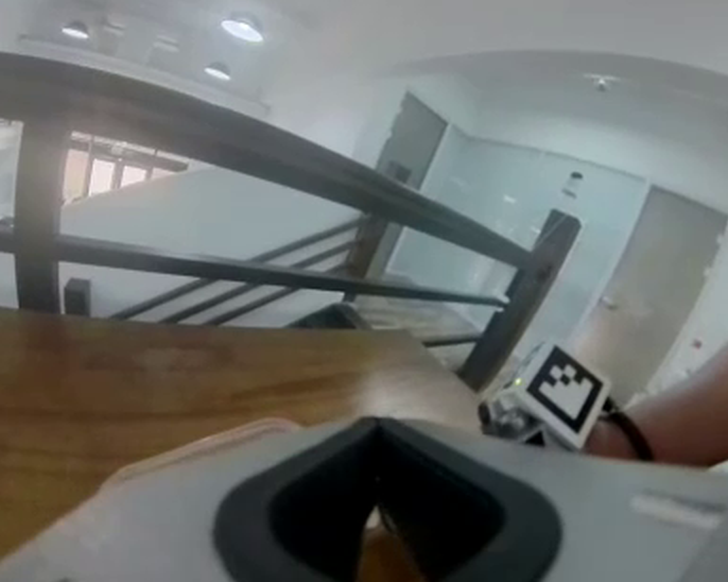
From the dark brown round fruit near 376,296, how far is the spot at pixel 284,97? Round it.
Not visible
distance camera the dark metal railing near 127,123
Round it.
0.3 m
